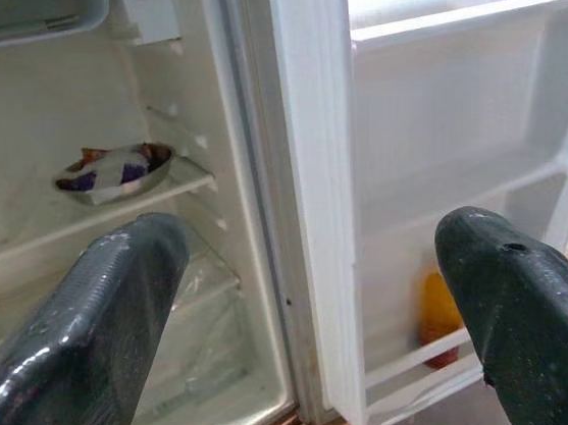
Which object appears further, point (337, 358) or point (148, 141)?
point (148, 141)

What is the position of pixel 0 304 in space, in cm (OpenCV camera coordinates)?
(-50.8, 16.4, 74.2)

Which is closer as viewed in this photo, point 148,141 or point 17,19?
point 17,19

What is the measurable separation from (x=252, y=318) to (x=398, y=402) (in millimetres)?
261

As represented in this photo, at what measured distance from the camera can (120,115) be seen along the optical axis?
729 mm

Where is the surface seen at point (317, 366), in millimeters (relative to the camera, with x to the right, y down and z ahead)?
(52, 238, 641)

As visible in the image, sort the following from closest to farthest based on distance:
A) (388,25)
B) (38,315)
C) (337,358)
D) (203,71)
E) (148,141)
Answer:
(38,315), (388,25), (203,71), (337,358), (148,141)

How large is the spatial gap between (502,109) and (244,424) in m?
0.64

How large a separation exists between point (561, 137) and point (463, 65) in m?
0.18

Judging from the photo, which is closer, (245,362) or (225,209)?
(225,209)

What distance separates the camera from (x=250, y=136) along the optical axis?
0.47 metres

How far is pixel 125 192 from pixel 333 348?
0.35 m

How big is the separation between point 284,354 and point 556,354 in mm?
632

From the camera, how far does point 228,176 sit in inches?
20.89

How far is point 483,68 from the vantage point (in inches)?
19.78

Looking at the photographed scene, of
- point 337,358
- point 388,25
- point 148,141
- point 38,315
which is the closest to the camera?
point 38,315

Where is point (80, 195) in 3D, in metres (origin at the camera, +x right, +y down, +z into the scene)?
(-0.262, -0.022, 0.533)

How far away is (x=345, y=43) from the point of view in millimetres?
347

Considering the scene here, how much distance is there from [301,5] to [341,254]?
0.827ft

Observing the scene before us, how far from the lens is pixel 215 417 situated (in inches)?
28.59

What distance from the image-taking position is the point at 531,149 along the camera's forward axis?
57.8 centimetres

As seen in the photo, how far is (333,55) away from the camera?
1.145 ft

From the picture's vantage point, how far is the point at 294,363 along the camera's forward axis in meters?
0.65
